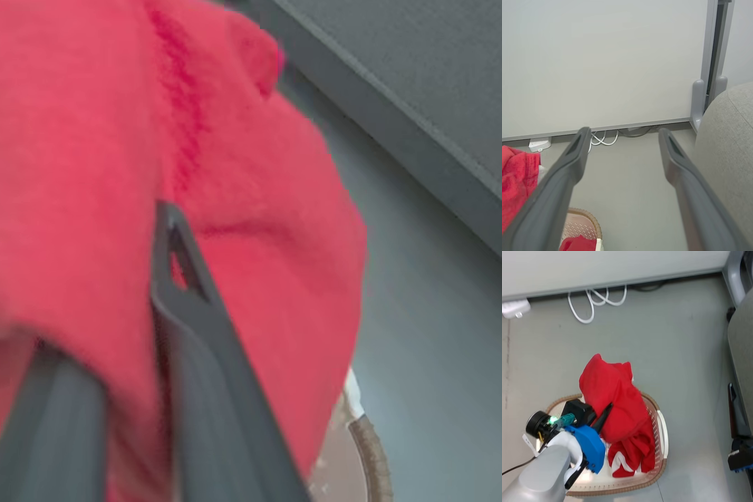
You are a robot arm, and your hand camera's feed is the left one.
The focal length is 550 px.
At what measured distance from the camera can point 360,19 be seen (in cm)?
43.9

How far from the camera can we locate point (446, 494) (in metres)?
0.466

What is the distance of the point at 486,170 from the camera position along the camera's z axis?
43.8cm

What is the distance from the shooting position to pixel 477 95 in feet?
1.337

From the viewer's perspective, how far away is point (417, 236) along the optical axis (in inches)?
22.11

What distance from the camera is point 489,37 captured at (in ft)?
1.240

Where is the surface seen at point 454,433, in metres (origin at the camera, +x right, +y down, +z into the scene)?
(0.160, 0.144, 0.489)

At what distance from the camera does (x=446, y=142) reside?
1.476 feet

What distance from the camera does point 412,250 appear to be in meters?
0.554

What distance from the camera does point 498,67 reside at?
384 mm

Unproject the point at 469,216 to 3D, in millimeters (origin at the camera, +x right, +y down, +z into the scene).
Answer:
(183, -31, 500)

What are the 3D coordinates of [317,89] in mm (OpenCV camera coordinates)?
(73, -177, 605)
